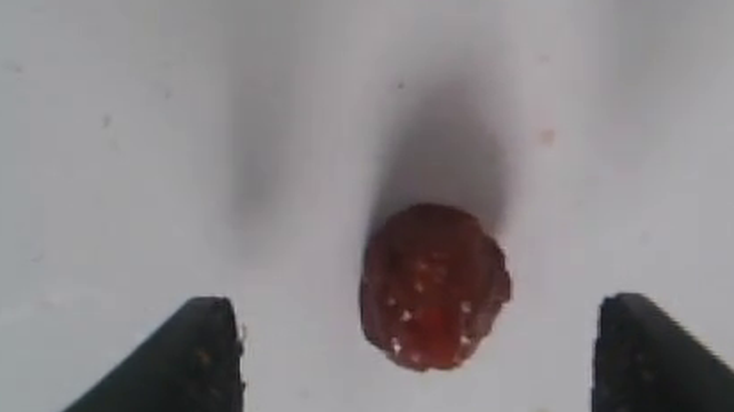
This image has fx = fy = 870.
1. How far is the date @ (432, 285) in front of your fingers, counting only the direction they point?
0.6 centimeters.
